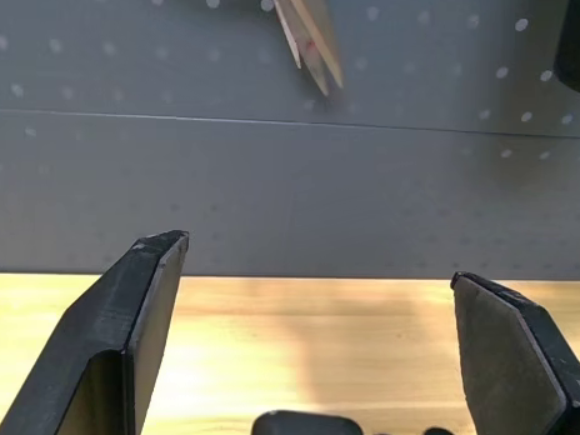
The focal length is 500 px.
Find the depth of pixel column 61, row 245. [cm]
31.7 centimetres
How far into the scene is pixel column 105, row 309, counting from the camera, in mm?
83 millimetres
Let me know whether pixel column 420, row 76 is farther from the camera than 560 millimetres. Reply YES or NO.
NO
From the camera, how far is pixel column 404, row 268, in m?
0.351 metres
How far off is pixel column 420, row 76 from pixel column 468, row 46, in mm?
25 millimetres
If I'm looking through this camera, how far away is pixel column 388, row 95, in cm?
25.6 centimetres
